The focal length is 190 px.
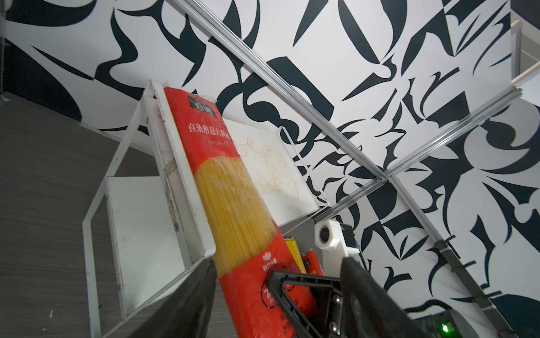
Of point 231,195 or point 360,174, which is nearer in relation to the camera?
point 231,195

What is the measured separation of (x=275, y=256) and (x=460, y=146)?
3.060 ft

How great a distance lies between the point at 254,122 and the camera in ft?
2.024

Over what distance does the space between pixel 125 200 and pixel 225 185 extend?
0.225 metres

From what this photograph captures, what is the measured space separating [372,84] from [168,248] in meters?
0.660

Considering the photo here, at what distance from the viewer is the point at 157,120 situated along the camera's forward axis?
0.220 meters

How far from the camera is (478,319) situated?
55.8cm

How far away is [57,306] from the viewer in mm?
306

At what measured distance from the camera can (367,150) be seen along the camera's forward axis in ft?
2.588

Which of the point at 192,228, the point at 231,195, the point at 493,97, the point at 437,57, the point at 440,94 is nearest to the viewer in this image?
the point at 192,228

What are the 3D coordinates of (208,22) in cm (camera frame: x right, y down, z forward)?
(-14.7, -27.8, 40.4)

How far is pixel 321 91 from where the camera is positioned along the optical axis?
58.0 cm

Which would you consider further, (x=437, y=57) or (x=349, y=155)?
(x=349, y=155)

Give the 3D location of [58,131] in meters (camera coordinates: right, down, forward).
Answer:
(-0.514, -0.065, 0.443)

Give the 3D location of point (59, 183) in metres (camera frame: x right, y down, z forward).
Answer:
(-0.453, 0.043, 0.393)

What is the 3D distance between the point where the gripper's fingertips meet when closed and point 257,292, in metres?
0.093

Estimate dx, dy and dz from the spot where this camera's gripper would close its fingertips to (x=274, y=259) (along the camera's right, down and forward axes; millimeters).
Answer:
(-2, 39, 92)

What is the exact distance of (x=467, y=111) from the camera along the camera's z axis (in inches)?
28.70

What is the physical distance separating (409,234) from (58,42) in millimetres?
1177

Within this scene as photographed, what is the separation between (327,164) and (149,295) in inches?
27.27

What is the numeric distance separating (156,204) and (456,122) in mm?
1051

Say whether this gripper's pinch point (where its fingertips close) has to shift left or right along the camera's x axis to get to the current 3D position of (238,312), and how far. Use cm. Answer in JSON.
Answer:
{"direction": "left", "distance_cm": 3.2}

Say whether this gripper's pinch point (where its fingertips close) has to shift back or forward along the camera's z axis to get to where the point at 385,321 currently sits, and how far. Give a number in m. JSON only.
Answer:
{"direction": "back", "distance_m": 0.035}

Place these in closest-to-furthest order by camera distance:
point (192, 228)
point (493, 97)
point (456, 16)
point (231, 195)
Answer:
point (192, 228) < point (231, 195) < point (456, 16) < point (493, 97)

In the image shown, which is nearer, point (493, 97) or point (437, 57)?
point (437, 57)

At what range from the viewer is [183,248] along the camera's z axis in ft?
0.562

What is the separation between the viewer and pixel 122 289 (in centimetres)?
25.0
